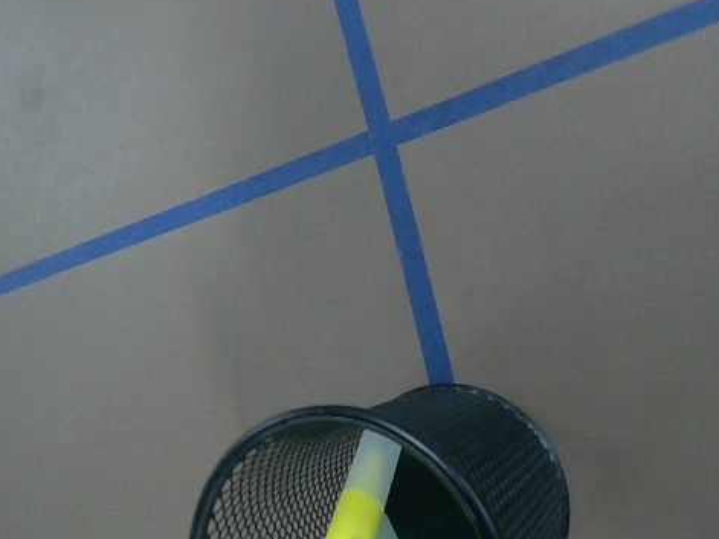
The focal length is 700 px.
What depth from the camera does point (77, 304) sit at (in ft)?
1.127

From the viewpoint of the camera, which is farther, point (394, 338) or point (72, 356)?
point (72, 356)

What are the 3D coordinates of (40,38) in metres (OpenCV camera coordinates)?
(-0.164, -0.119, 0.363)

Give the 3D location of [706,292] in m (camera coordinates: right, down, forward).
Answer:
(0.113, 0.007, 0.229)

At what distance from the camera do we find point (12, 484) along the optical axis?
35.6 centimetres

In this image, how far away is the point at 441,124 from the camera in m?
0.269

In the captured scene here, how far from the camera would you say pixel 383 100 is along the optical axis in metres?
0.280

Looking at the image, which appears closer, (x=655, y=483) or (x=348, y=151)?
(x=655, y=483)

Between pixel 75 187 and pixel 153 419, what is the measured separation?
0.396 ft

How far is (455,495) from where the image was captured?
0.551 feet

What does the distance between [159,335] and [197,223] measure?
5.4 cm

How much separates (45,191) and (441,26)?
0.215 metres

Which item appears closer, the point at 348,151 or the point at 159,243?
the point at 348,151

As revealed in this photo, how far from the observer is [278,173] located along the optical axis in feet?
0.978

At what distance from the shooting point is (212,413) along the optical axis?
307mm

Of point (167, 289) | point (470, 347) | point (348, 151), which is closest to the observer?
point (470, 347)

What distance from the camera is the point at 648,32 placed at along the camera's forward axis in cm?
24.0

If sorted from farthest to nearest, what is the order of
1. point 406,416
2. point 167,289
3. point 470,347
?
point 167,289
point 470,347
point 406,416

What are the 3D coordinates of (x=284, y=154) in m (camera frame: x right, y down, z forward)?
(-0.032, -0.048, 0.298)

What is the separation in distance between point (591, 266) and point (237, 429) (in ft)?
0.528

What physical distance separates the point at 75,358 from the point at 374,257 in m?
0.164

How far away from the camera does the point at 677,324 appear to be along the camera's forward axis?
232mm

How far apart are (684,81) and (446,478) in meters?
0.157
